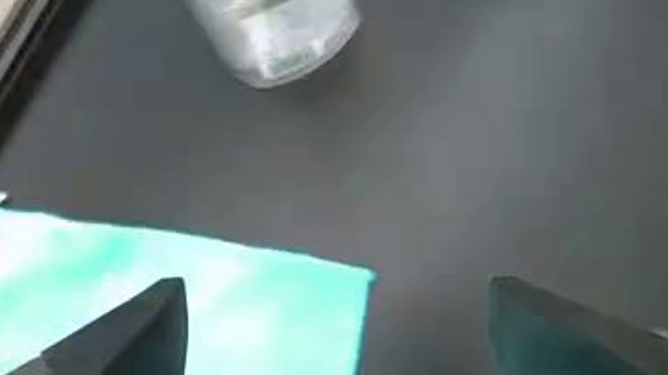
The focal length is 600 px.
### depth from camera for point (11, 200)
(in centimetres) Reply in plain English.
Approximately 32.0 cm.

### depth from camera for point (268, 233)
(in centimetres) Reply in plain English.
Approximately 30.1 cm.

### depth from camera for point (508, 185)
(in centimetres) Reply in plain English.
Approximately 29.4 cm.

### depth from camera for point (547, 285)
(in centimetres) Reply in plain English.
Approximately 28.1 cm.

